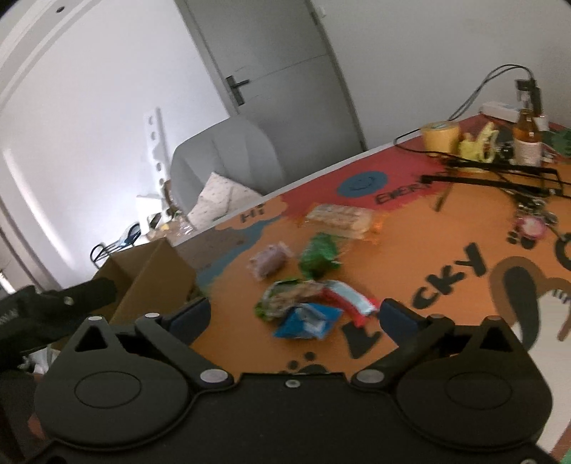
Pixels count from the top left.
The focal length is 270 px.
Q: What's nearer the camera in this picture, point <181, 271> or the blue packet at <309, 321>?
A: the blue packet at <309, 321>
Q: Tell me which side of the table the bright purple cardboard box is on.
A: The cardboard box is brown, not purple, and it's on the left side.
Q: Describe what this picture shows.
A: Black gripper fingers reach over a wood-patterned tabletop holding a loose group of small colorful packets, with an open cardboard box on the left and a bottle, a yellow object and cables on the right.
